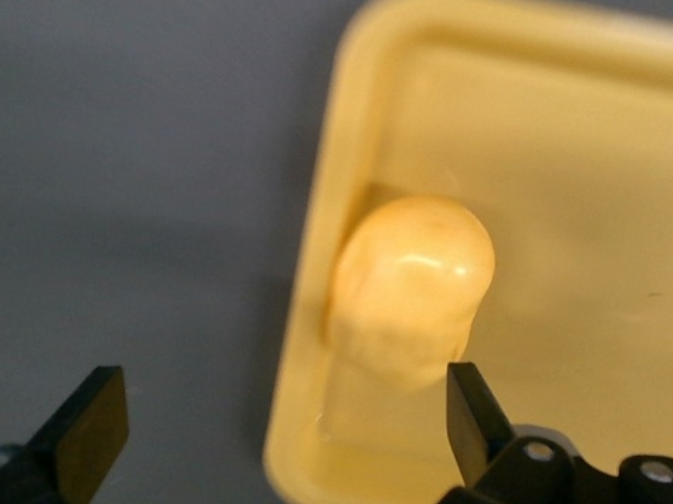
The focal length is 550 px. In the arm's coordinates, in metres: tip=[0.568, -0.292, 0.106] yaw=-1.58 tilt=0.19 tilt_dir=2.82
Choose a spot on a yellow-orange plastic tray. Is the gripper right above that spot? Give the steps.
Yellow-orange plastic tray: pixel (604, 137)
Where the gripper would land: (310, 280)
Gap right in the image ≈ 0.131 m
Gap up in the image ≈ 0.060 m
Image right, in the arm's axes = (cos(yaw), sin(yaw)) = (cos(-1.58), sin(-1.58)) = (-0.009, -1.000)
Image up, in the arm's axes = (-sin(yaw), cos(yaw)) = (1.000, -0.009)
Move = gap right × image right + gap up × image up = 0.131 × (-0.009, -1.000) + 0.060 × (1.000, -0.009) = (0.059, -0.132) m
New position = tip + move = (0.568, -0.292) + (0.059, -0.132) = (0.627, -0.424) m
Distance to move = √(0.059² + (-0.132)²) = 0.145 m
Lined up (within 0.02 m)? 0.145 ≥ 0.02, so no
